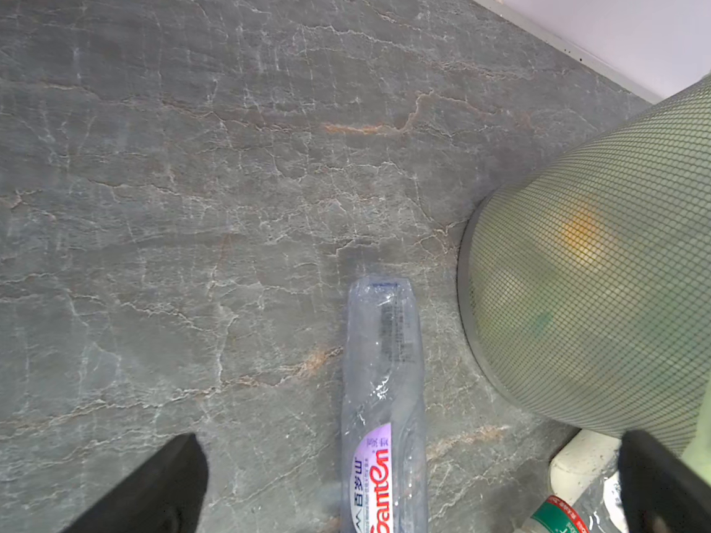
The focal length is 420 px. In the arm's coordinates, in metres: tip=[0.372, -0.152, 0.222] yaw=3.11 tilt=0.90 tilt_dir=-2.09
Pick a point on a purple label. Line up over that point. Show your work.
Purple label: at (372, 456)
Going straight down, the gripper lands at: (231, 398)
Offset right in the image ~ 0.074 m
Offset up in the image ~ -0.030 m
Image right, in the arm's axes = (cos(yaw), sin(yaw)) = (cos(3.11), sin(3.11)) = (-1.000, 0.032)
Image up, in the arm's axes = (-sin(yaw), cos(yaw)) = (-0.032, -1.000)
Move = offset right * image right + offset up * image up = 0.074 * (-1.000, 0.032) + (-0.030) * (-0.032, -1.000) = (-0.073, 0.032) m
Goal = tip + move = (0.372, -0.152) + (-0.073, 0.032) = (0.299, -0.120) m
Length of the move = sqrt((-0.073)**2 + 0.032**2) = 0.080 m
Lined up already (within 0.02 m)? 0.080 >= 0.02, so no
